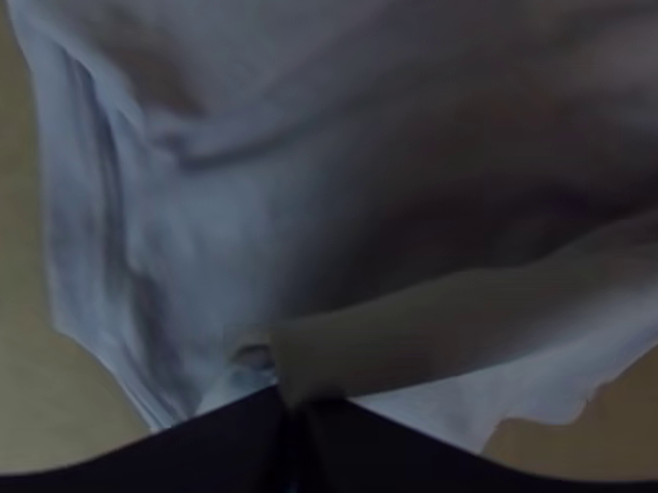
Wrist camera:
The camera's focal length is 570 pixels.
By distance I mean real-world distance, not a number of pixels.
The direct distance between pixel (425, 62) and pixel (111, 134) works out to 12.9 cm.
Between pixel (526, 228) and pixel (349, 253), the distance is 7.4 cm.
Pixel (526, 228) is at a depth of 21.9 cm.
